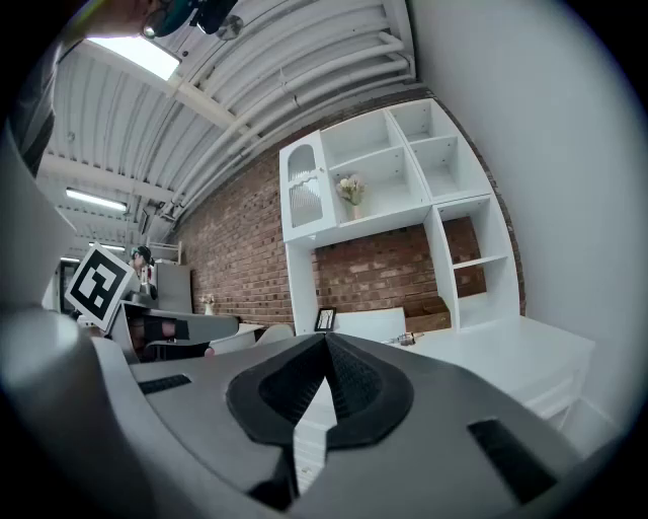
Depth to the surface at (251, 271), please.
Around 1340 mm

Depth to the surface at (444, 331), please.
Around 482 mm

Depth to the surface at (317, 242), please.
Around 876 mm

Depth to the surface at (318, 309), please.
Around 938 mm

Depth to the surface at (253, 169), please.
Around 1556 mm

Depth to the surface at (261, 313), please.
Around 1234 mm

